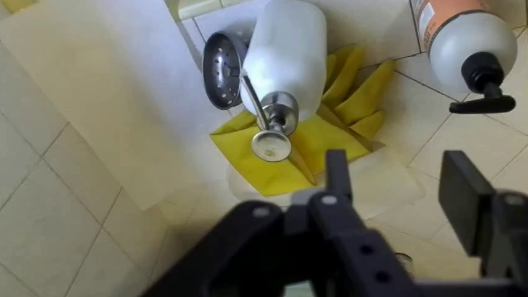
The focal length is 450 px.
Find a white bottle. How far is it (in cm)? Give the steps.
Pixel: (284, 65)
Edges: (249, 45), (325, 69)
Size in the image = sqrt((325 - 249)^2 + (69 - 45)^2) = 80 px
Physical size: about 6.8 cm
Depth = focal length * physical size / size in the image = 450 * 6.8 / 80 = 38.2 cm
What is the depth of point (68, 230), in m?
0.480
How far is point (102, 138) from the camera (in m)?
0.537
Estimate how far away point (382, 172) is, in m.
0.566
